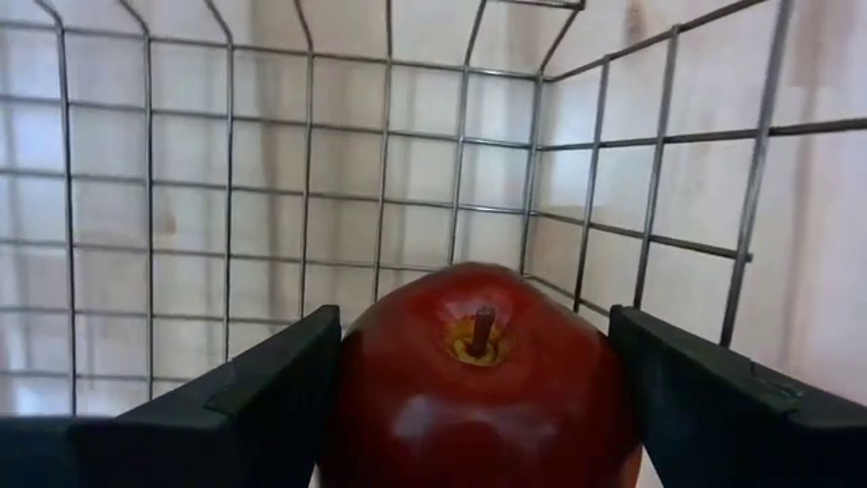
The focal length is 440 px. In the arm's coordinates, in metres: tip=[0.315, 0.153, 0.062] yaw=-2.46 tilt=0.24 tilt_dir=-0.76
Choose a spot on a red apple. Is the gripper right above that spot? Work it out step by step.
Red apple: at (482, 399)
Going straight down, the gripper lands at: (477, 324)
Offset right in the picture ≈ 0.000 m
Offset up in the picture ≈ -0.005 m
Picture right, in the arm's axes = (cos(yaw), sin(yaw)) = (cos(-2.46), sin(-2.46)) = (-0.777, -0.630)
Picture up, in the arm's axes = (-sin(yaw), cos(yaw)) = (0.630, -0.777)
Move = offset right × picture right + offset up × picture up = 0.000 × (-0.777, -0.630) + (-0.005) × (0.630, -0.777) = (-0.003, 0.004) m
Goal = tip + move = (0.315, 0.153) + (-0.003, 0.004) = (0.312, 0.157) m
Distance to move = √((-0.003)² + 0.004²) = 0.005 m
Lined up (within 0.02 m)? 0.005 < 0.02, so yes
